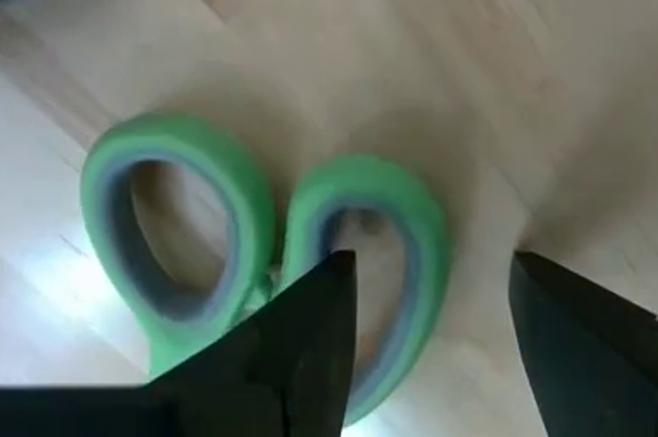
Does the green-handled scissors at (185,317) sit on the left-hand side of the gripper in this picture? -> Yes
